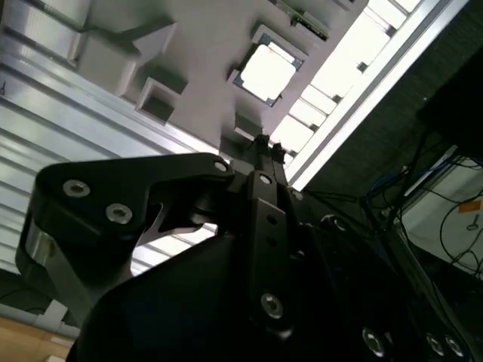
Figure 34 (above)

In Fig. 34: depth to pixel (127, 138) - 35.6 cm.
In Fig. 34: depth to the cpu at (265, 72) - 29.2 cm.
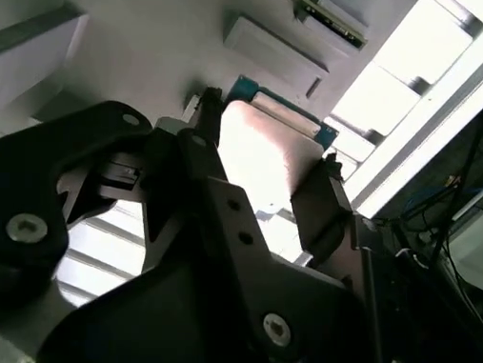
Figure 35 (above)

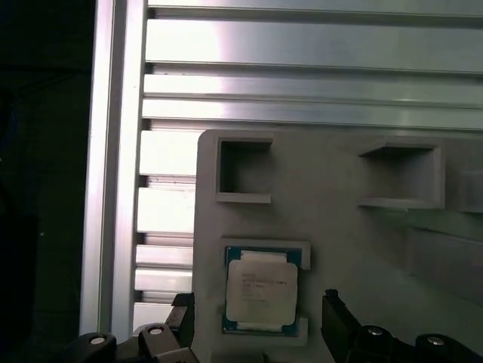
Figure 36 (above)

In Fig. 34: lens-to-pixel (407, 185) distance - 113.1 cm.
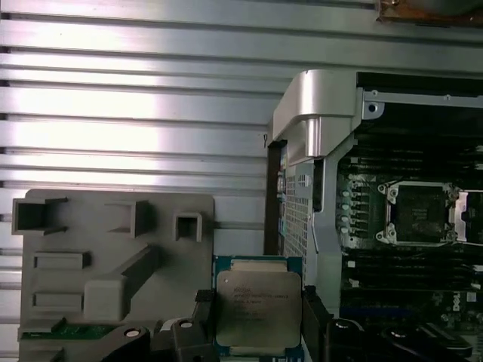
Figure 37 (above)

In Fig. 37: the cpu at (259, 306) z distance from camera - 15.0 cm.
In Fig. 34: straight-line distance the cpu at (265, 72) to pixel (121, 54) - 15.8 cm.
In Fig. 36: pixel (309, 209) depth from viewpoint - 20.1 cm.
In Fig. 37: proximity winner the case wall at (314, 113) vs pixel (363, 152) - The case wall at (314, 113).
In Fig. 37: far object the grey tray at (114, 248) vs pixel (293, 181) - The grey tray at (114, 248).
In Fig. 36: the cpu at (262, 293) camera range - 18.4 cm.
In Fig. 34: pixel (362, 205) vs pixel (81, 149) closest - Pixel (81, 149).
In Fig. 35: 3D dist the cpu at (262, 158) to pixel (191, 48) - 9.2 cm.
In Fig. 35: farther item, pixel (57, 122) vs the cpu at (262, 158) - The cpu at (262, 158).
